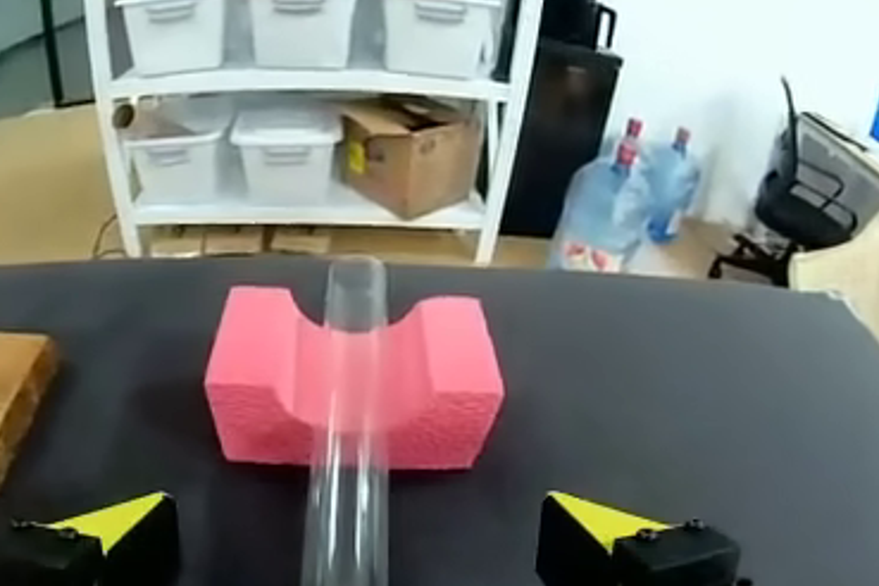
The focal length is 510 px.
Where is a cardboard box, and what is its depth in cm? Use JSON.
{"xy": [410, 148], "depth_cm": 127.7}
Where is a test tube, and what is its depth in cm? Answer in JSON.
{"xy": [351, 501], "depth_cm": 11.1}
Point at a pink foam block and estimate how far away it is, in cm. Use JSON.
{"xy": [272, 363], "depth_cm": 13.6}
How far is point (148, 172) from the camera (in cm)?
133.8
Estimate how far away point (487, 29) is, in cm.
109.1
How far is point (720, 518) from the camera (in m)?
0.14
